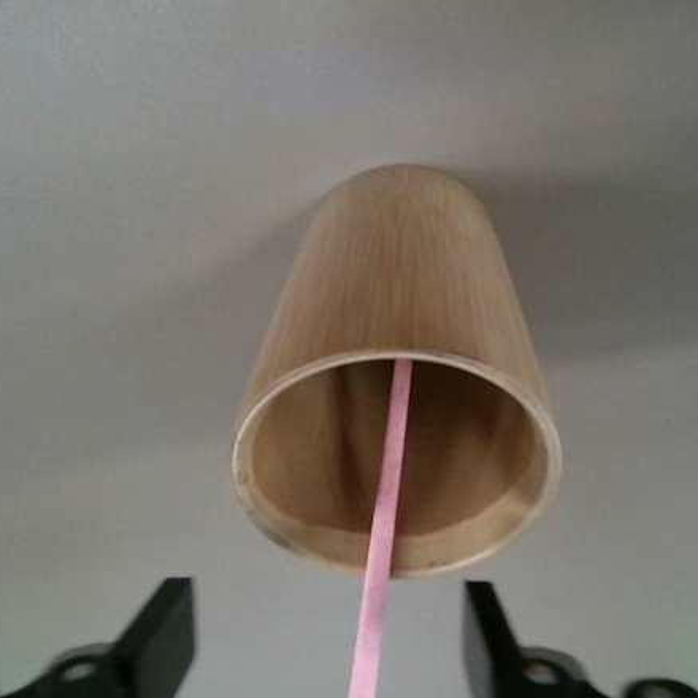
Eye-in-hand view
quick check: the chopstick at (381,556) left or right of the tool tip
right
how far till the fingertips are even with the tan cup at (408,270)
I need it in inches.
0.7
From the wrist cam's point of view, where is the tan cup at (408,270) relative to the gripper's aim, horizontally and vertically? I need it in inches.
0.8 right, 3.5 up
How far is the chopstick at (381,556) beyond where the jaws currently end, along the gripper axis? I need it in inches.
0.6
